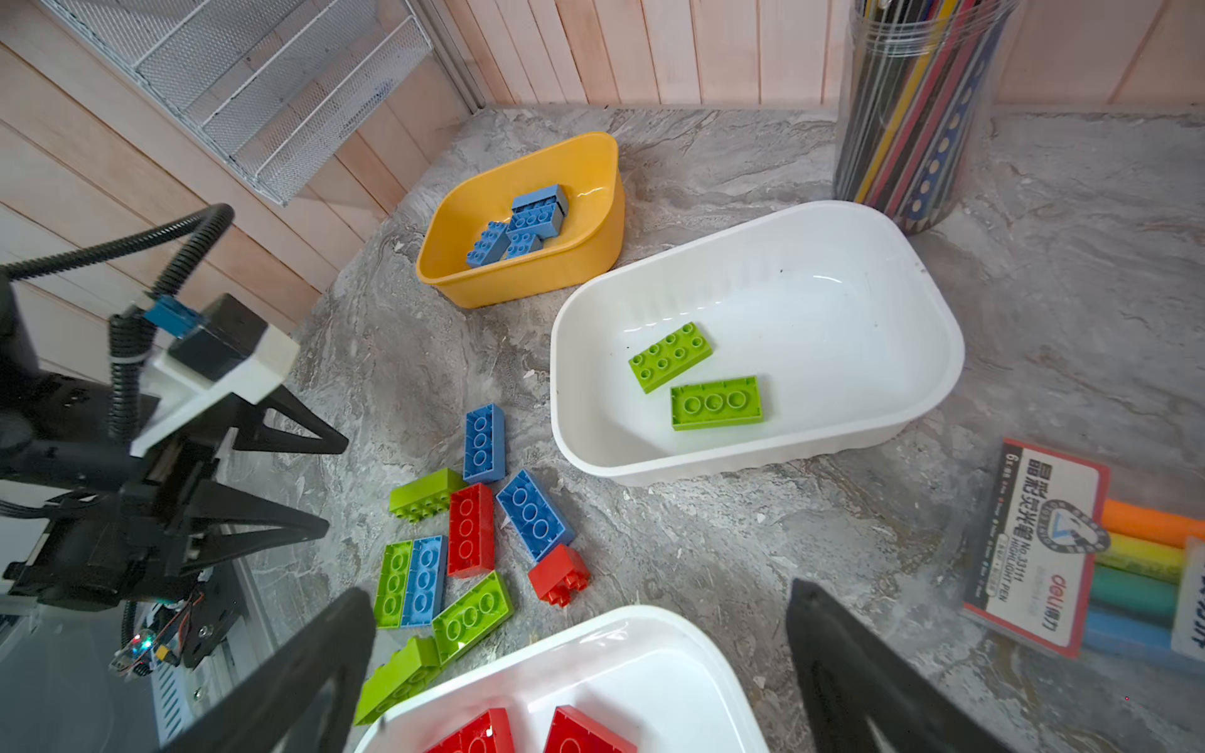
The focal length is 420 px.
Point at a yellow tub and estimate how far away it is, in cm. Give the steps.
Pixel: (579, 163)
Edge pixels: (417, 271), (624, 192)
Size in the image = √((624 − 417)² + (271 − 192)²) = 222 px
Physical size ≈ 24.8 cm
Depth = focal length × physical size / size in the image = 420 × 24.8 / 222 = 46.9 cm
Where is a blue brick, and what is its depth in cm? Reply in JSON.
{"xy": [541, 526], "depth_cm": 32.3}
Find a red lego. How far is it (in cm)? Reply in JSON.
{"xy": [558, 576], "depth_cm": 28.6}
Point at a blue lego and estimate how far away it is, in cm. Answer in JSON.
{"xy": [487, 419], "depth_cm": 39.3}
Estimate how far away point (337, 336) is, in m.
0.616
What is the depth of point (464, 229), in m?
0.553
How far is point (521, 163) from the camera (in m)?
0.505
